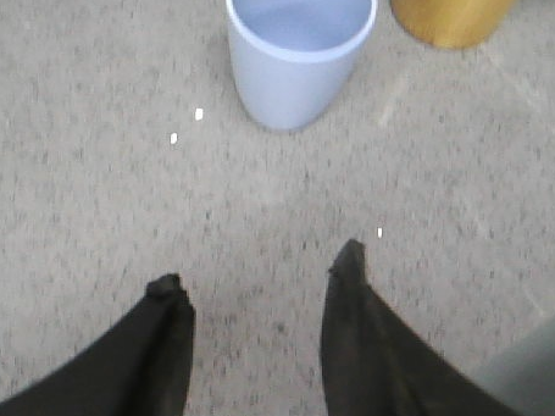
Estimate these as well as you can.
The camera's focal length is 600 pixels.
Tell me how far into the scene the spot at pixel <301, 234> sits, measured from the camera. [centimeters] 36.9 centimeters
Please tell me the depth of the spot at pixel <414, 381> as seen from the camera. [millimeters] 82 millimeters
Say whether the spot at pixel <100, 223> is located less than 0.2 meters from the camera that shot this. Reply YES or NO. NO
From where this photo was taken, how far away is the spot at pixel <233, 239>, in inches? 14.3 inches
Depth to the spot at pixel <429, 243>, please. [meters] 0.374 meters
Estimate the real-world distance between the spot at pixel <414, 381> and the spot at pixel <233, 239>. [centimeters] 28.6 centimeters
